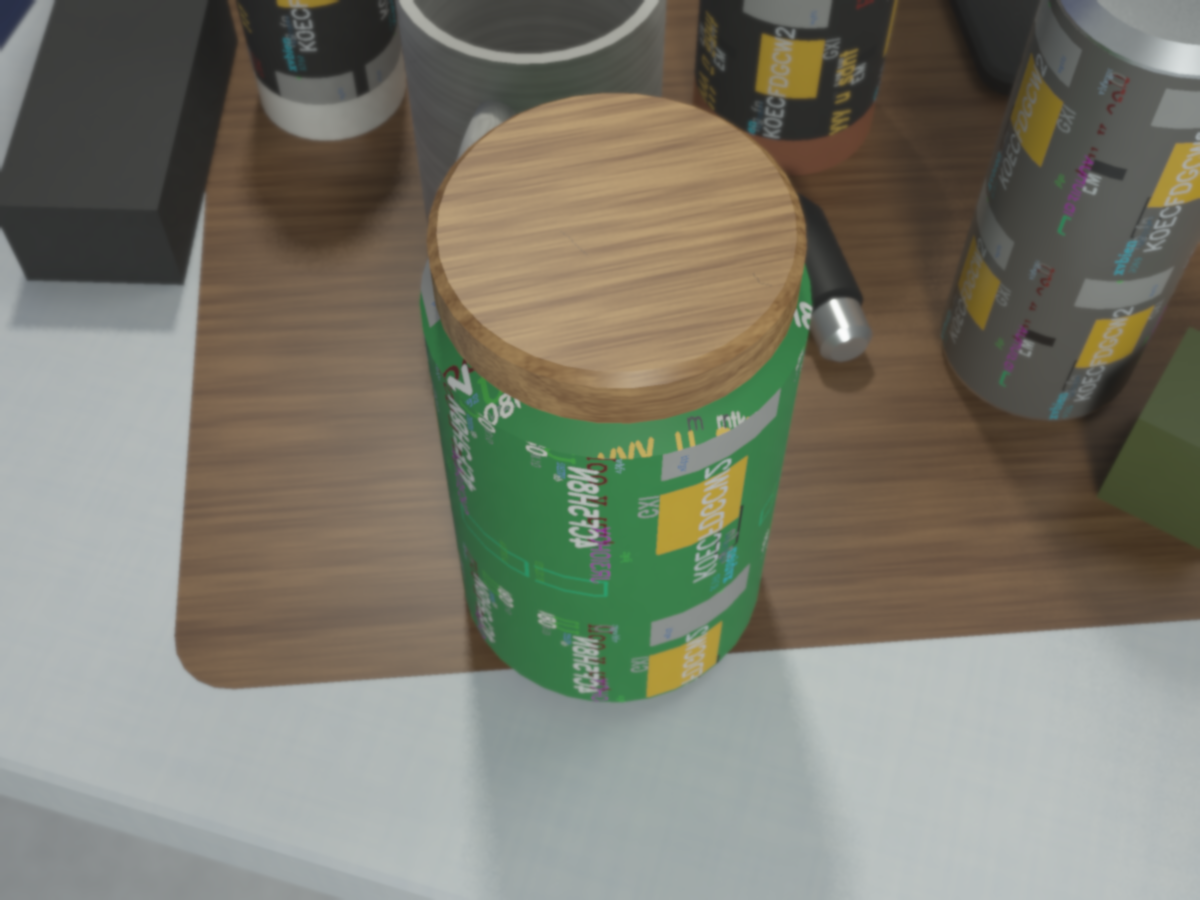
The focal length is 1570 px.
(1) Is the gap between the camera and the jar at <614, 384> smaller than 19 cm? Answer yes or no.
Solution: no
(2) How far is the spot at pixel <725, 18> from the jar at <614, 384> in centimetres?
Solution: 19.9
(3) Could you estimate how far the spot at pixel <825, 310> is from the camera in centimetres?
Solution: 42.4
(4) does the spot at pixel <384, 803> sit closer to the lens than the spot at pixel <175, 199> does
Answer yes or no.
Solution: yes
